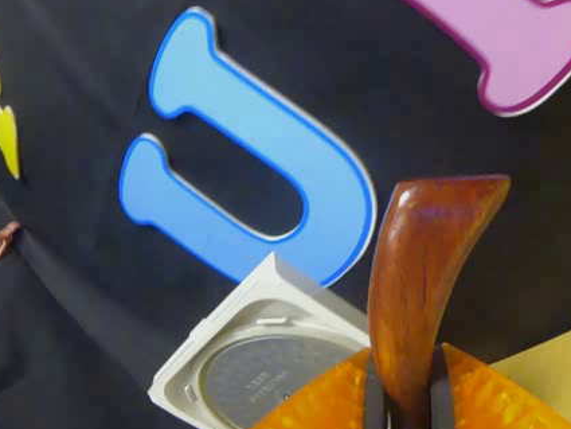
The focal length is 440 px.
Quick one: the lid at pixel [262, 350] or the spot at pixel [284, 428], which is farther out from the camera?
the lid at pixel [262, 350]
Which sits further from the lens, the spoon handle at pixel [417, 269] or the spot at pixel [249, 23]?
the spot at pixel [249, 23]
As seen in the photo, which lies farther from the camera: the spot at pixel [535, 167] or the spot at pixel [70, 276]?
the spot at pixel [70, 276]
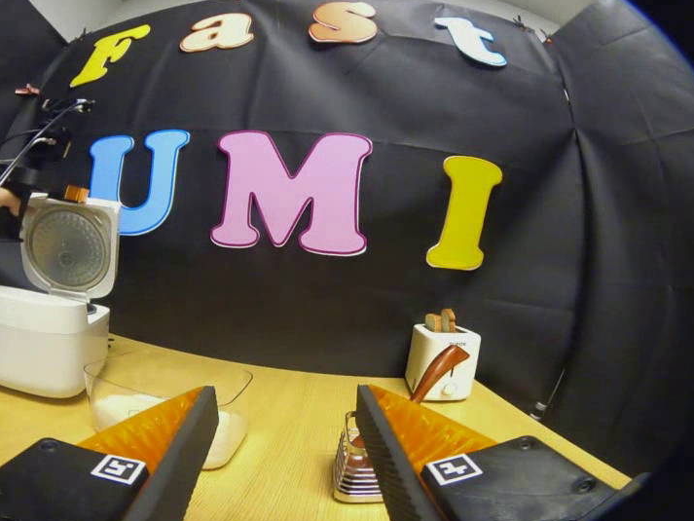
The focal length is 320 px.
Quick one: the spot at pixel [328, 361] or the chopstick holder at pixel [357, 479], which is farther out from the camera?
the spot at pixel [328, 361]
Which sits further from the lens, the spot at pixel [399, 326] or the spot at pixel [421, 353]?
the spot at pixel [399, 326]
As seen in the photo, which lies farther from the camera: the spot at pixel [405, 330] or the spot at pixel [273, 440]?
the spot at pixel [405, 330]
